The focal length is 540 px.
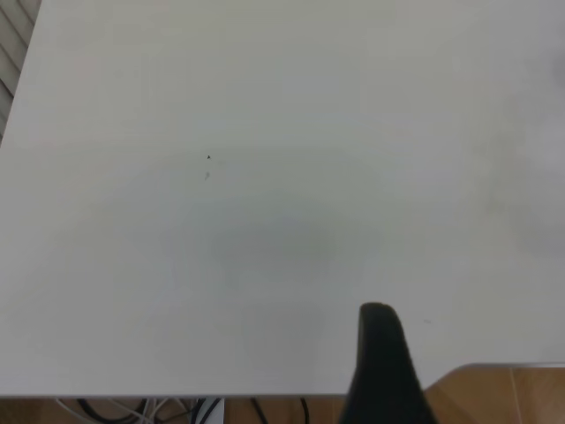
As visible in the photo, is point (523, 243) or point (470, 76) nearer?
point (523, 243)

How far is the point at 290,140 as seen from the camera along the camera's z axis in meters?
0.568

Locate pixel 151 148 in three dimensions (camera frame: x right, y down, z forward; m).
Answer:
(-0.144, -0.073, 0.570)

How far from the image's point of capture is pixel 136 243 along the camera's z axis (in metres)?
0.523

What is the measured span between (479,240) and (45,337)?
406 millimetres

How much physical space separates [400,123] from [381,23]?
0.141 m

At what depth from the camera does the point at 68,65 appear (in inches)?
24.54

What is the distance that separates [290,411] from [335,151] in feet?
3.547

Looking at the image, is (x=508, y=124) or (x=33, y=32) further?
(x=33, y=32)

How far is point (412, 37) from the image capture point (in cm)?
62.3

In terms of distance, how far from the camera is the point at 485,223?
1.701 feet

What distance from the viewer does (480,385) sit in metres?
1.515

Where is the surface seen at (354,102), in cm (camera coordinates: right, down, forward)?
(7.1, -12.5, 58.6)

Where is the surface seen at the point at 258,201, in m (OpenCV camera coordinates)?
(-0.030, -0.017, 0.538)

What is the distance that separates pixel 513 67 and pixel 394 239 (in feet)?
0.823

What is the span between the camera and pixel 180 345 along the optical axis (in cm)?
47.8

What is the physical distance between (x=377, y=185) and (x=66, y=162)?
1.055ft

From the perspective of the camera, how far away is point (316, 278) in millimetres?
500

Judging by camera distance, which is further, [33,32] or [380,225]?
[33,32]

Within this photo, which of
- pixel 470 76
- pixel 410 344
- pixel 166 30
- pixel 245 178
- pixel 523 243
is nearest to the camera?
pixel 410 344

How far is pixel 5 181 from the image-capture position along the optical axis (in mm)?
559

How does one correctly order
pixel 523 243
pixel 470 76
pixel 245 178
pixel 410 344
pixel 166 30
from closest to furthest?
pixel 410 344, pixel 523 243, pixel 245 178, pixel 470 76, pixel 166 30

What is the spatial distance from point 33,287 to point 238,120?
0.261 meters
